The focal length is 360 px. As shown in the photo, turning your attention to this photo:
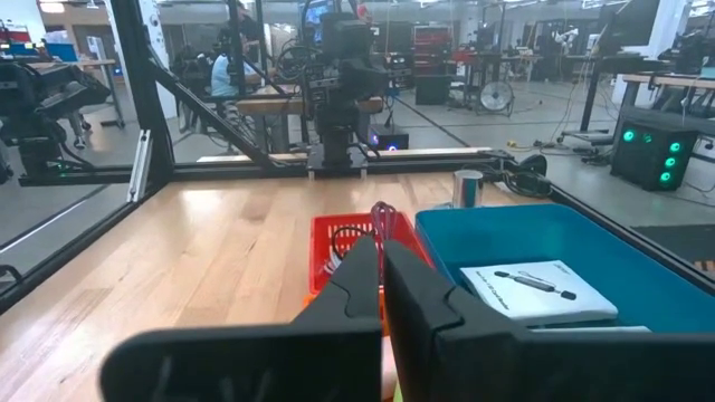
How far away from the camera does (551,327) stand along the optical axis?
335mm

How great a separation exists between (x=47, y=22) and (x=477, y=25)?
479.0 cm

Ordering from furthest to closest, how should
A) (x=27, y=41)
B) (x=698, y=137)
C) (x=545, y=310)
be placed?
(x=27, y=41)
(x=698, y=137)
(x=545, y=310)

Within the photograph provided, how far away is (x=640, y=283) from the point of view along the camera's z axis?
1.069ft

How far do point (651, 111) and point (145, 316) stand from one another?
4.25m

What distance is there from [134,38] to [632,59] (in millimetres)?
4373

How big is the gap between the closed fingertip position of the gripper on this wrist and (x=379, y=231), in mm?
319

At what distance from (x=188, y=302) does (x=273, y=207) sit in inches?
9.95

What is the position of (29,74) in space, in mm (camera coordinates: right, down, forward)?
(-574, -222, 631)

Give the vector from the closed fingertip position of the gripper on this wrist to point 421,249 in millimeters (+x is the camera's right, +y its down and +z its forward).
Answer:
(55, 31, 256)

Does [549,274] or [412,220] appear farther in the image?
[412,220]

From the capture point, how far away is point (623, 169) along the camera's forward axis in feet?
10.55

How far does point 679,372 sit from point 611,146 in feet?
14.77

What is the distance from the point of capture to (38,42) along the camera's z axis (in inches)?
146.81

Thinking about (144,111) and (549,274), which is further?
(144,111)

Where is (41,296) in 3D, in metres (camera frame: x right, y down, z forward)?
(-0.345, 0.105, 0.393)

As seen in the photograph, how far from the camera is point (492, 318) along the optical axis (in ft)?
0.21

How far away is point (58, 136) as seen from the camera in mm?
728

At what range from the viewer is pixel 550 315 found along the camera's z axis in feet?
1.08

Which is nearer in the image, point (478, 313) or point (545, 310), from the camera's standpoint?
point (478, 313)

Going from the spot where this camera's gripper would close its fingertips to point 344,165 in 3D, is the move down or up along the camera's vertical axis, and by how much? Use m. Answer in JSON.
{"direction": "up", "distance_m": 0.090}

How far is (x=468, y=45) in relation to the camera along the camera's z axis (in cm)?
450.3

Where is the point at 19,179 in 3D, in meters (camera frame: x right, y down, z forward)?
(-0.672, -0.043, 0.716)

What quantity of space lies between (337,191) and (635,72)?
13.526 feet

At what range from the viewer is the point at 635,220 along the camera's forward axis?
2.46 m

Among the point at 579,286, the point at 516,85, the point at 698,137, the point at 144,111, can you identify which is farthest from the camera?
the point at 516,85

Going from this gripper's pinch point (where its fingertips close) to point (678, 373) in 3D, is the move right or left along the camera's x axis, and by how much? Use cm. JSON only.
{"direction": "right", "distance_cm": 2.3}
